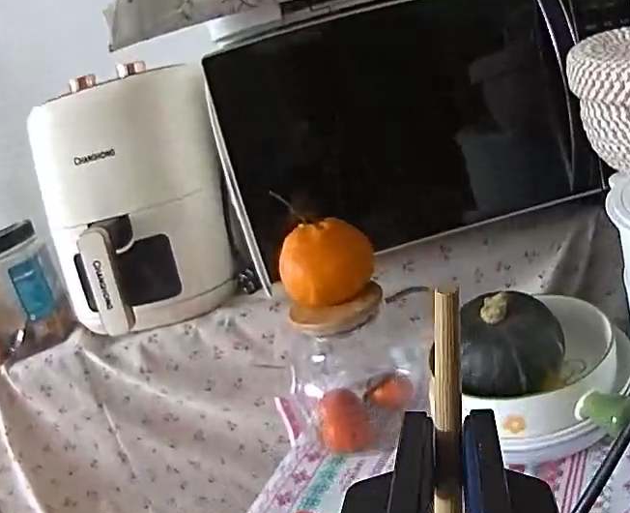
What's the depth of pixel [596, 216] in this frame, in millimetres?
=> 622 millimetres
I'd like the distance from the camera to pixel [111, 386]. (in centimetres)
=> 69 centimetres
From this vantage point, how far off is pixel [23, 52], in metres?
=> 0.85 metres
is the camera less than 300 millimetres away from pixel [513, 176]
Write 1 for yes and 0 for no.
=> 0
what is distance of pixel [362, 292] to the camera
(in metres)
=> 0.50 metres
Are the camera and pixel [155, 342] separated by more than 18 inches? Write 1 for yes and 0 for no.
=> 1
